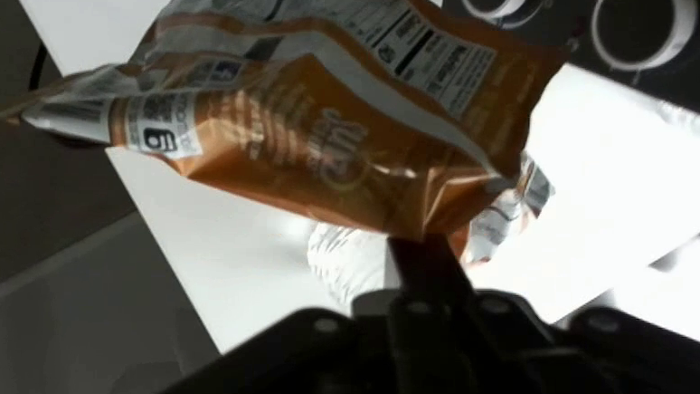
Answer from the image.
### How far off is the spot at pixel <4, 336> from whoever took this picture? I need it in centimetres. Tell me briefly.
The estimated depth of the spot at pixel <4, 336> from the camera is 118.3 cm.

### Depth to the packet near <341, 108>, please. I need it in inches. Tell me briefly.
The packet near <341, 108> lies at roughly 6.0 in from the camera.

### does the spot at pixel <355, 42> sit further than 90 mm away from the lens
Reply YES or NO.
YES

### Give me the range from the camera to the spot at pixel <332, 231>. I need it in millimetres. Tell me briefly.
Looking through the camera, the spot at pixel <332, 231> is about 468 mm away.

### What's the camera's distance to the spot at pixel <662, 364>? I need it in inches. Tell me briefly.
The spot at pixel <662, 364> lies at roughly 4.5 in from the camera.

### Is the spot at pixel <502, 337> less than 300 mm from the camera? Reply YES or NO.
YES

